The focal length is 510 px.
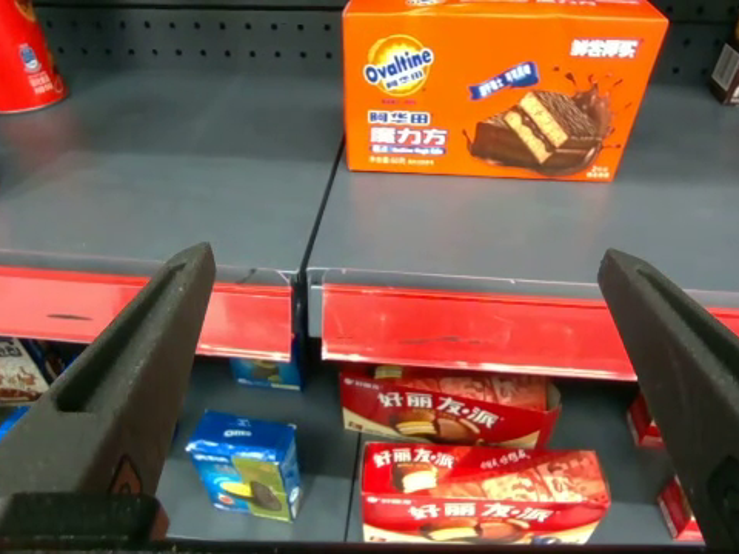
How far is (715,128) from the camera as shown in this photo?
370 millimetres

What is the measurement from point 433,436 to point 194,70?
45.8cm

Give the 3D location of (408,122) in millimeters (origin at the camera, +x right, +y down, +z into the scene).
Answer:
(23, -91, 298)

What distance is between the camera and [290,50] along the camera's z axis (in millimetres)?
447

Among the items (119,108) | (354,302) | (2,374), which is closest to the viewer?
(354,302)

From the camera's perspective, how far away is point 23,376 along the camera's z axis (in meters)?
0.62

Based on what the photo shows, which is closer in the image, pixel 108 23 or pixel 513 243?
pixel 513 243

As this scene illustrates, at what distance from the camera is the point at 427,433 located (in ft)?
1.91

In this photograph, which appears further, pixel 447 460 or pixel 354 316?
pixel 447 460

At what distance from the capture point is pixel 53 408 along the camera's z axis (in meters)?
0.07

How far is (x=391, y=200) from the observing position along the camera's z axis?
0.30m

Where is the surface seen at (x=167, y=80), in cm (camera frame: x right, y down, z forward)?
(-18.1, -17.6, 45.5)

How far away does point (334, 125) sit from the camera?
0.38 meters

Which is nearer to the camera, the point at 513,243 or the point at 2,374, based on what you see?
the point at 513,243

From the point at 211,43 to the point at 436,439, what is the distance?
1.547ft

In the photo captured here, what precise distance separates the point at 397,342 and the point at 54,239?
0.650 ft

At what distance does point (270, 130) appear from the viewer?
1.244 feet

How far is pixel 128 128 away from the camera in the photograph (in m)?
0.39

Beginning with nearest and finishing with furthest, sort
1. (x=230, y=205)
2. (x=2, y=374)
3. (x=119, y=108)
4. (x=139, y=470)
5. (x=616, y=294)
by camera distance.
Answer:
(x=139, y=470) < (x=616, y=294) < (x=230, y=205) < (x=119, y=108) < (x=2, y=374)

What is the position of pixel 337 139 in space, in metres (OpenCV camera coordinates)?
(-0.023, -0.100, 0.366)

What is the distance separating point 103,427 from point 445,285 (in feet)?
0.64

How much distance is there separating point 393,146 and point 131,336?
0.24 m

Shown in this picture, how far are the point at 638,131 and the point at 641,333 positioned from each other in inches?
12.63
